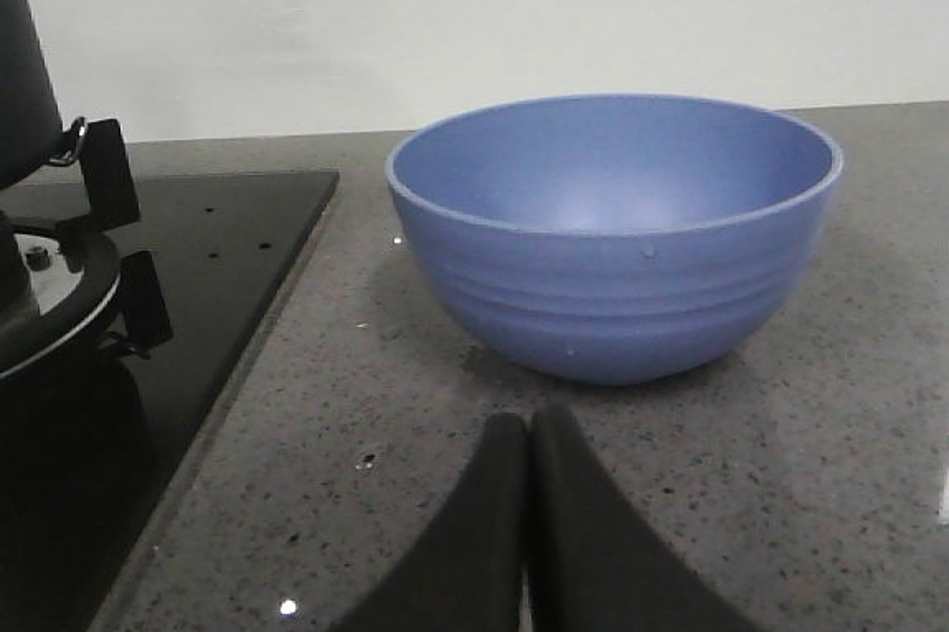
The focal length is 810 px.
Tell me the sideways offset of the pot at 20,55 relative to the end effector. left 0.18 meters
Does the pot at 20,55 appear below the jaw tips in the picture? no
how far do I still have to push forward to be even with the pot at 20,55 0.20 meters
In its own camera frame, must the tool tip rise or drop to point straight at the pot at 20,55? up
